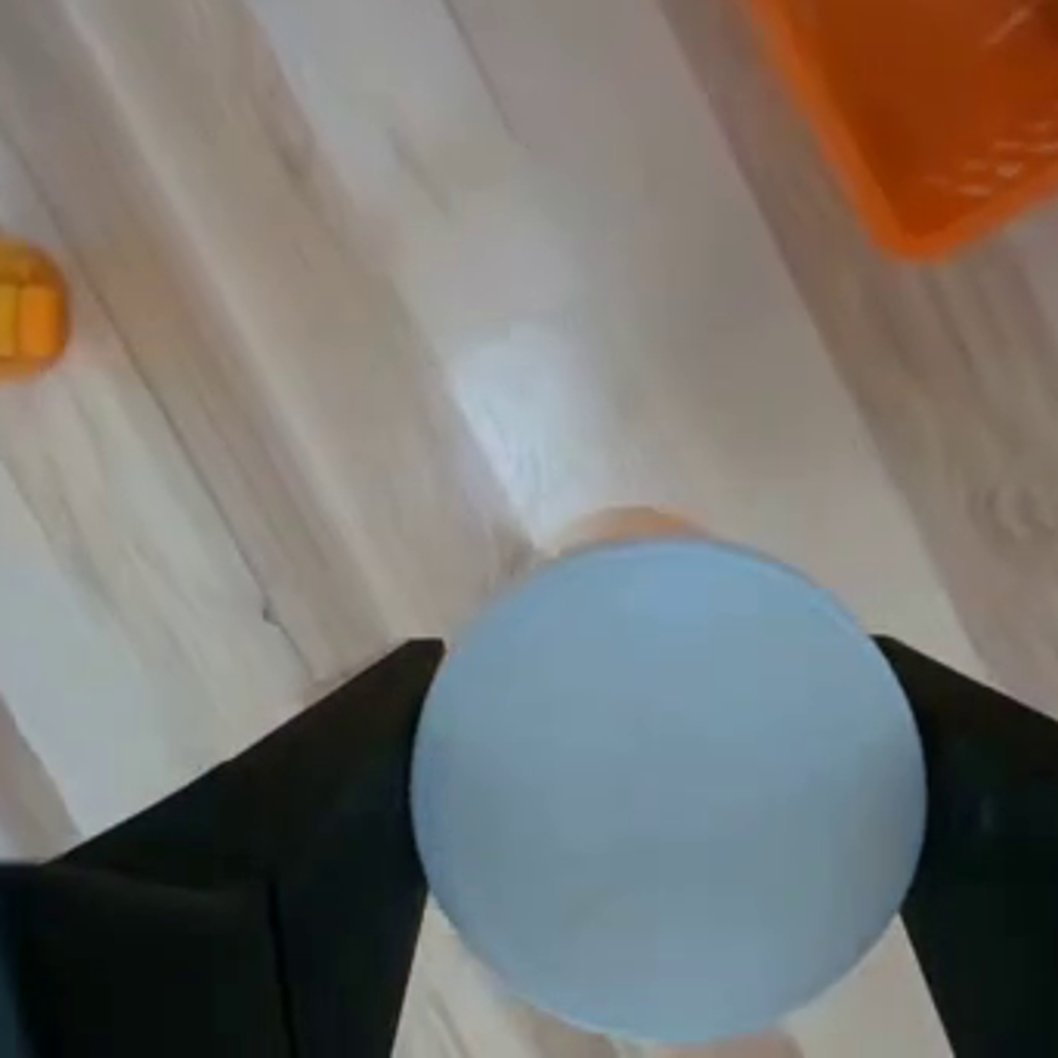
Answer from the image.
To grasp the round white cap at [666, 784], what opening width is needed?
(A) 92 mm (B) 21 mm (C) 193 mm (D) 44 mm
(D)
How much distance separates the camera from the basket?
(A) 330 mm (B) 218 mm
(B)
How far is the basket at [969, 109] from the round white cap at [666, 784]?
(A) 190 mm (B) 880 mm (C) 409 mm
(A)
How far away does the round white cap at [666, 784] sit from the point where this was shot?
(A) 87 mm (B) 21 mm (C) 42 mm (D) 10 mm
(A)
